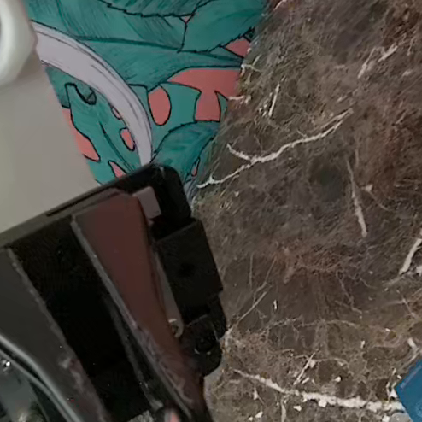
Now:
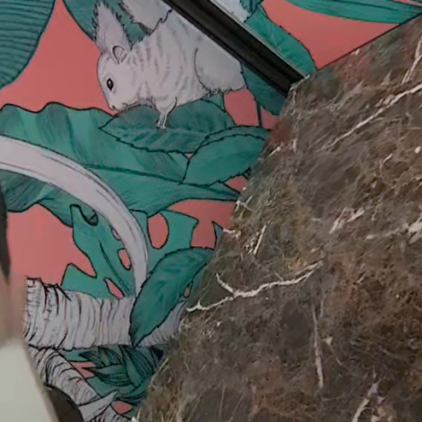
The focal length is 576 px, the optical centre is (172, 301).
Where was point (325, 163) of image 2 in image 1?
[344, 4]
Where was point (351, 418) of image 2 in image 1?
[403, 260]
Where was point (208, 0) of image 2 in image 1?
out of view
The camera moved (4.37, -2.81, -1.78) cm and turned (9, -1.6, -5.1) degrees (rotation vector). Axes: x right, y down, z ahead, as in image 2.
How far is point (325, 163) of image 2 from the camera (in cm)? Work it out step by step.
Same point in image 1: (344, 4)
Lens distortion: small, but non-square pixels can throw off triangulation
Estimated depth ≈ 63.7 cm
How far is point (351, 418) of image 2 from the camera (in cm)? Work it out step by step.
Same point in image 1: (403, 260)
Lens distortion: small, but non-square pixels can throw off triangulation
Estimated depth ≈ 41.7 cm
